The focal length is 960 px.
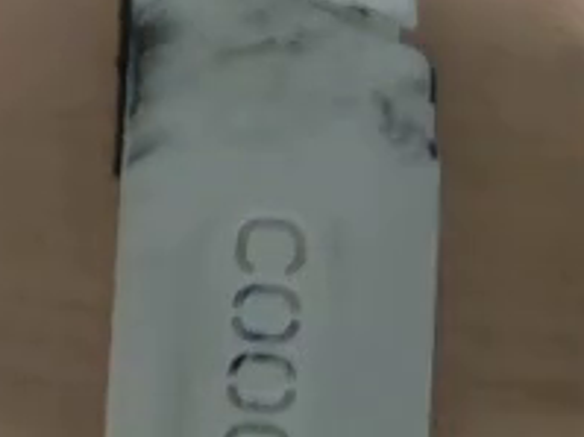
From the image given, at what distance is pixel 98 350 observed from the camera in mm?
145

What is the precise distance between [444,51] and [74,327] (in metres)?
0.072

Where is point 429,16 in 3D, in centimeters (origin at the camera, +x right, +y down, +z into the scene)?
(2.2, -3.2, 15.4)

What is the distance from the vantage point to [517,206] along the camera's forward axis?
0.154 meters

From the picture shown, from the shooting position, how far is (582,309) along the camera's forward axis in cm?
15.5

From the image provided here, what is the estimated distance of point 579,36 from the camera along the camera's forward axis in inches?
6.15

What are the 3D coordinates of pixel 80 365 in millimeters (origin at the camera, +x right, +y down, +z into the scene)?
(-33, 22, 146)

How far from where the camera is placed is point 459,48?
15.4cm

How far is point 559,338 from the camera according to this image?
0.154 m

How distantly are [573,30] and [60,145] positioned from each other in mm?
84

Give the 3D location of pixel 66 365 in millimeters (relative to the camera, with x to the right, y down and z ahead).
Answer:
(-35, 22, 145)

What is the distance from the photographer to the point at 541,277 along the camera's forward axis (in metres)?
0.154

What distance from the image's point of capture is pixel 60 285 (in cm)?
14.6

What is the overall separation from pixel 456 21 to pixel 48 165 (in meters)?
0.069

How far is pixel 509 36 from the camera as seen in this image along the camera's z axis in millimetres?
155
